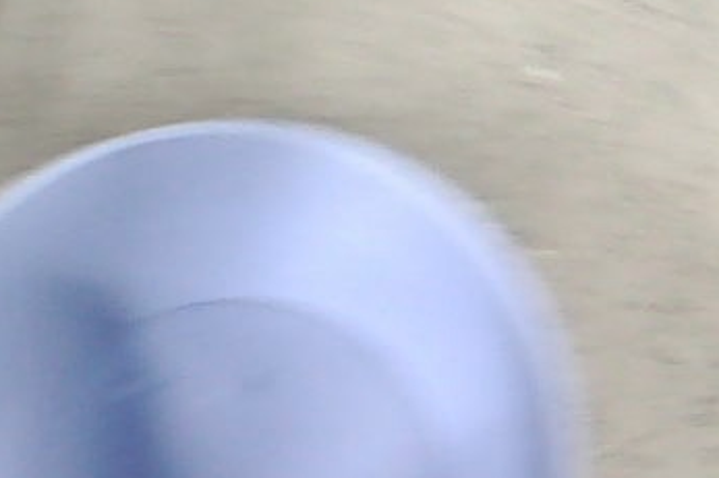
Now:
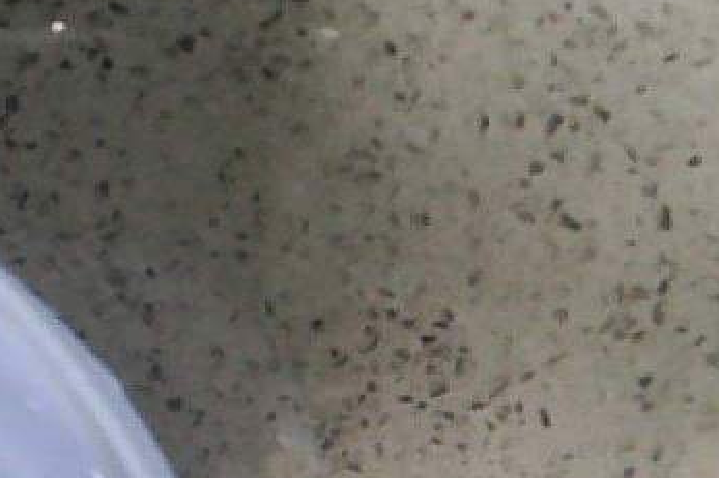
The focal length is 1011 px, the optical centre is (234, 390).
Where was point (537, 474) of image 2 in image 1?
out of view
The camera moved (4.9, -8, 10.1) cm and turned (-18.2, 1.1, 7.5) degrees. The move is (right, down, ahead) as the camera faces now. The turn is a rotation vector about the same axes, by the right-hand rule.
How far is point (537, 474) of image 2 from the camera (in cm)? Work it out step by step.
In image 1: out of view, so can't triangulate
Estimated depth ~ 14.8 cm
